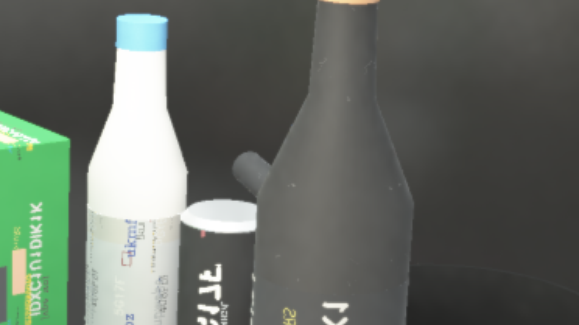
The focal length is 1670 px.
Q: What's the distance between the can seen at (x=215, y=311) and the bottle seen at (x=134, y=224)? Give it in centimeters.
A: 8.6 cm.
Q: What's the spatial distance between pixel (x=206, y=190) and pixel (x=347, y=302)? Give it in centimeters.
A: 56.2 cm.
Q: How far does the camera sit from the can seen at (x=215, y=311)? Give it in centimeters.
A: 95.0 cm.
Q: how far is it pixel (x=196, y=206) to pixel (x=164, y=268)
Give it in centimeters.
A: 6.5 cm.
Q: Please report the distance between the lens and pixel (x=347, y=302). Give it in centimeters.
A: 78.4 cm.
